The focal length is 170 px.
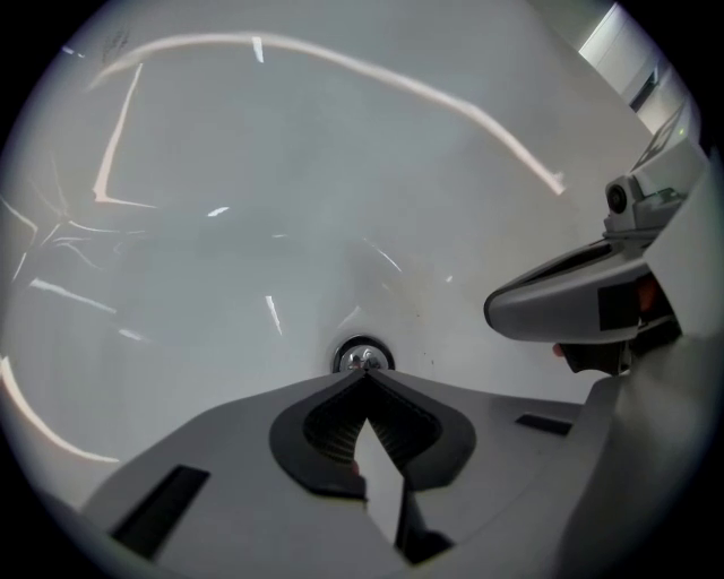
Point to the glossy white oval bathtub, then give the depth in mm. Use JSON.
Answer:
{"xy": [284, 169], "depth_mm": 133}

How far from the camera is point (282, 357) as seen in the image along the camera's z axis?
0.140 meters

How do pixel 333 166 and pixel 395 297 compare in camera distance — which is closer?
pixel 333 166

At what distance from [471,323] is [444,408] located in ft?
0.588

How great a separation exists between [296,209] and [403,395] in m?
0.165

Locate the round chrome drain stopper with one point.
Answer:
(362, 360)

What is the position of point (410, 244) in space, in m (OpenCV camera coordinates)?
(0.054, -0.049, 0.188)

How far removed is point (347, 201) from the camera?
154 millimetres

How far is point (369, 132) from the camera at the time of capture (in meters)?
0.134

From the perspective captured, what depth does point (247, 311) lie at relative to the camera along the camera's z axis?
0.136m

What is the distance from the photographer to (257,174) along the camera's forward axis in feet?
0.421

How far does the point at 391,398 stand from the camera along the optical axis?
8.0 cm

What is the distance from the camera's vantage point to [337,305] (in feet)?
0.540

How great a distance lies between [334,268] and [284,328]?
0.073 meters

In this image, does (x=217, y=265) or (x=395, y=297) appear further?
(x=395, y=297)

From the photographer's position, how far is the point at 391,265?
185 mm

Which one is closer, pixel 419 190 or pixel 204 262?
pixel 204 262

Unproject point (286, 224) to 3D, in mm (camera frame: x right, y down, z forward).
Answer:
(-70, -59, 146)

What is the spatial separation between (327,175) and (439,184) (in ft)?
0.398
